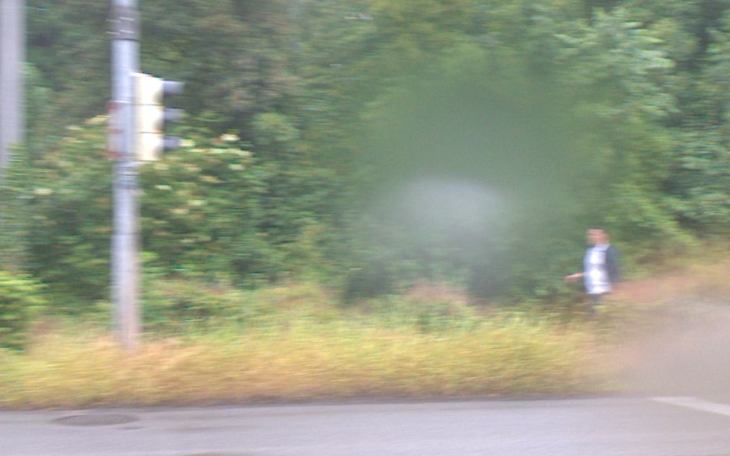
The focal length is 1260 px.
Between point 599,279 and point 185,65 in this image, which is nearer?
point 599,279

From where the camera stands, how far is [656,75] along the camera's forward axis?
2663 centimetres

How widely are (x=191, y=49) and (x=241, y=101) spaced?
3.30m

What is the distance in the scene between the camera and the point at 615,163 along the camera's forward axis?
72.7 ft

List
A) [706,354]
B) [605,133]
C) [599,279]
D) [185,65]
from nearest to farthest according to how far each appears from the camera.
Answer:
[706,354] → [599,279] → [605,133] → [185,65]

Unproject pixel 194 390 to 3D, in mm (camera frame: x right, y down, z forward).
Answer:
(-1687, 1535, 12430)

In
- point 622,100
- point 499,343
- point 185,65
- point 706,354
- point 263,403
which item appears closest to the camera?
point 263,403

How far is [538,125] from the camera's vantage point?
22.5 metres

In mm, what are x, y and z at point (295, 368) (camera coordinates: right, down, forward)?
(-702, 1370, 12827)

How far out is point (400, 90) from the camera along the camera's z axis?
20.8 metres

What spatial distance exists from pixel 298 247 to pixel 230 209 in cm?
165

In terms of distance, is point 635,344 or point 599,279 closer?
point 635,344

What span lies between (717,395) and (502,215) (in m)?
6.84

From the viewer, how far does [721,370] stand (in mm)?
14472

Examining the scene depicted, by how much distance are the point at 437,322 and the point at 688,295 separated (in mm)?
3572

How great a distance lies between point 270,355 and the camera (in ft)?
41.9

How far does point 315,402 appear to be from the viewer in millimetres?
12674

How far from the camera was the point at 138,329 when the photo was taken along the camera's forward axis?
12866mm

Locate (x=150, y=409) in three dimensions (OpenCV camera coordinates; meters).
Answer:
(-2.07, 1.68, 12.16)

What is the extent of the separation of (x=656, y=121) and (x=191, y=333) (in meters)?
13.6

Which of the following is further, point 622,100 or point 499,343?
point 622,100

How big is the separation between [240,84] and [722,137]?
917 centimetres

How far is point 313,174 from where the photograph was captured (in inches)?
907
